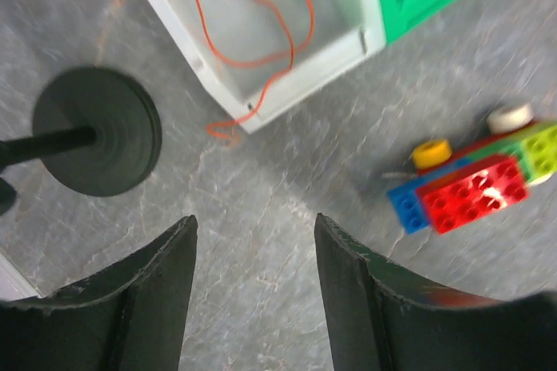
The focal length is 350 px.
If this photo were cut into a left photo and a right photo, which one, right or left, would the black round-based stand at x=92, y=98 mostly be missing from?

right

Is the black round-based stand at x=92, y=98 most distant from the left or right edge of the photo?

right

